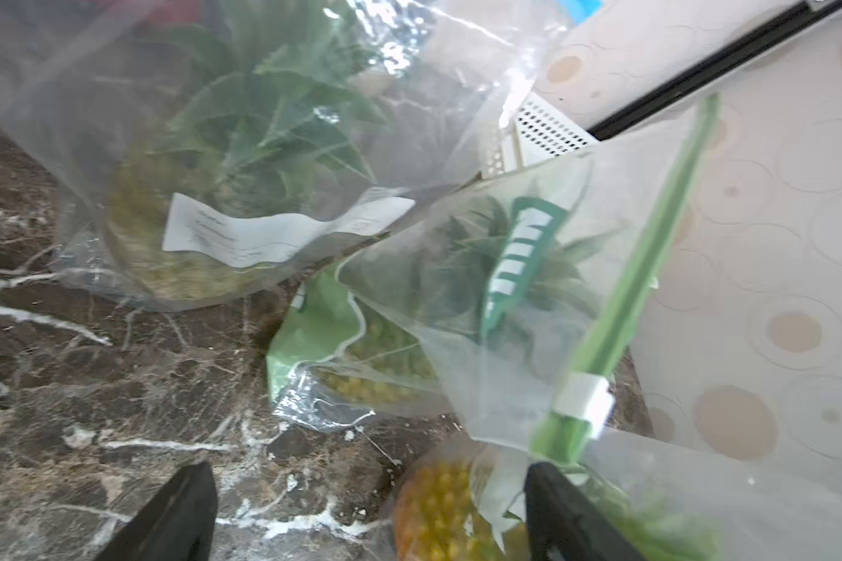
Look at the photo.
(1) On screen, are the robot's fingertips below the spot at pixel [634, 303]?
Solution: Yes.
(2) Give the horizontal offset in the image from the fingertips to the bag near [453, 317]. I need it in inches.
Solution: Approximately 1.5 inches right.
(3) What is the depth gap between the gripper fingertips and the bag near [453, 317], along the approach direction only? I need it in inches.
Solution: It's 3.4 inches.
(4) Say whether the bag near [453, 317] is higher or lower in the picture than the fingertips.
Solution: The bag near [453, 317] is higher in the picture.
